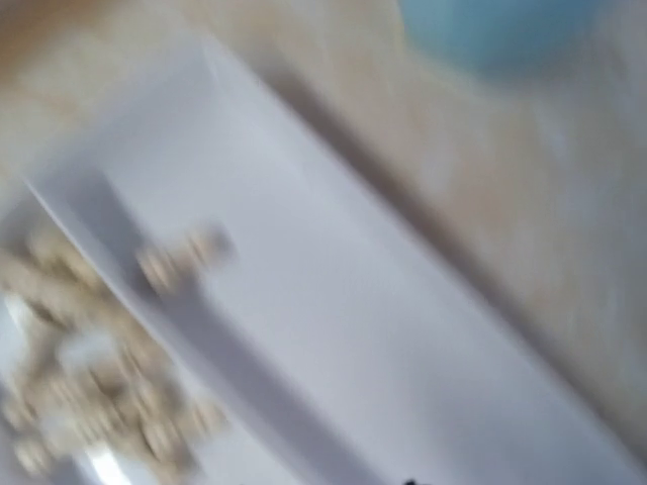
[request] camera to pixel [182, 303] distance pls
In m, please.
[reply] Roughly 0.187 m from the viewpoint.
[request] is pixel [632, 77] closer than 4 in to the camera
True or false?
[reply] false
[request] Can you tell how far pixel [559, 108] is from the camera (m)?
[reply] It's 0.211 m away.
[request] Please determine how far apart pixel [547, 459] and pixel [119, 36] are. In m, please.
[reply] They're about 0.248 m apart.
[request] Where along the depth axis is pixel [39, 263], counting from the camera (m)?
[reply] Depth: 0.177 m.
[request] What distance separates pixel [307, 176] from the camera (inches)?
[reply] Maybe 7.8 in.
